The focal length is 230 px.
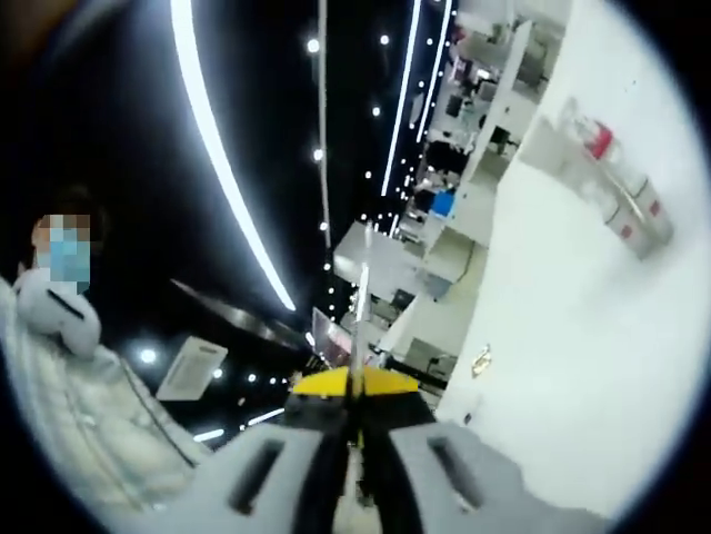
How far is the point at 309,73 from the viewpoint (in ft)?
6.918

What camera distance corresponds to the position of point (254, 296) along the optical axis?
343.3 cm

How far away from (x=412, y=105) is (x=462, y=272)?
14.482 ft

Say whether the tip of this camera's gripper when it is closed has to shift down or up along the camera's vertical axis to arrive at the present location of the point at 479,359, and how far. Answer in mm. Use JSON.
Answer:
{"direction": "down", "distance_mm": 153}

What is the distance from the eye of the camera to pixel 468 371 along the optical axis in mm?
453

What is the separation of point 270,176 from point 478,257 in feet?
10.107

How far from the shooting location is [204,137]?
3.997 feet

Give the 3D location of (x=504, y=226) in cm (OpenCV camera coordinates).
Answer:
(49.0, -12.8, 64.8)

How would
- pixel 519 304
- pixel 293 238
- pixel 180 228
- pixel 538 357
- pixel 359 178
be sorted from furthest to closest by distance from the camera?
pixel 359 178
pixel 293 238
pixel 180 228
pixel 519 304
pixel 538 357

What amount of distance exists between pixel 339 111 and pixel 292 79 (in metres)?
1.195

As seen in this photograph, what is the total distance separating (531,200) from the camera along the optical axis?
1.611ft

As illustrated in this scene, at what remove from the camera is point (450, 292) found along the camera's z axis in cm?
379.0

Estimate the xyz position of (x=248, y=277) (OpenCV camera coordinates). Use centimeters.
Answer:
(-155.3, 17.5, 312.1)

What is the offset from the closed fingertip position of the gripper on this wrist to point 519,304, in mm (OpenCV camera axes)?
(319, 23, 255)

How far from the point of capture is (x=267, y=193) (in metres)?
2.771

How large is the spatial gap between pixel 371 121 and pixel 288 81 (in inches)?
91.12

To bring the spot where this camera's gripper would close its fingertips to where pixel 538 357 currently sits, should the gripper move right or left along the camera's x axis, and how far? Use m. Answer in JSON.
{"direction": "right", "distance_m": 0.262}

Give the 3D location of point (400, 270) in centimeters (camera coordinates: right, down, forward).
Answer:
(90.4, 11.1, 467.5)

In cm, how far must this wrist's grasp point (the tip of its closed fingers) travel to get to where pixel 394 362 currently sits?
72.1

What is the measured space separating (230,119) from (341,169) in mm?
2455

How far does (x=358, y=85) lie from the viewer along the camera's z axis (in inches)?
117.12

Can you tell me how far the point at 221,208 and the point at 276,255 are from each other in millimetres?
1462

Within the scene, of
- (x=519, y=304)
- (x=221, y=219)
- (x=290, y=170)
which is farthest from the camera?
(x=290, y=170)

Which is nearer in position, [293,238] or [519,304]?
[519,304]

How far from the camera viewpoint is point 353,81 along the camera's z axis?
2845 millimetres

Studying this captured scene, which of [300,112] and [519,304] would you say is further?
[300,112]

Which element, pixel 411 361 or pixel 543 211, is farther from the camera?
pixel 411 361
